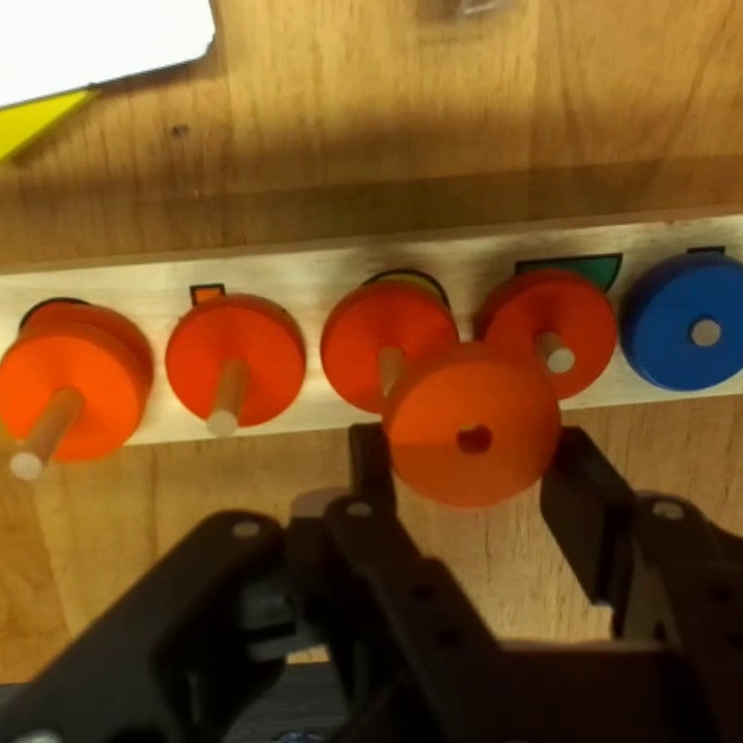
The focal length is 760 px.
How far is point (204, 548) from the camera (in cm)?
11.4
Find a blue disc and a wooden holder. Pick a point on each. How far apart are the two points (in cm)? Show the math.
Blue disc: at (675, 311), depth ≈ 19.0 cm
Wooden holder: at (288, 270), depth ≈ 19.4 cm
Offset in the image plane ≈ 9.8 cm
Depth offset = 19.4 − 19.0 = 0.4 cm
Distance = √(offset in the image plane² + depth offset²) = √(9.8² + 0.4²) = 9.8 cm
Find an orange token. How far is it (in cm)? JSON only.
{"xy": [438, 445], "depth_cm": 16.1}
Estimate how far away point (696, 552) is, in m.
0.110
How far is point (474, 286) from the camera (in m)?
0.197
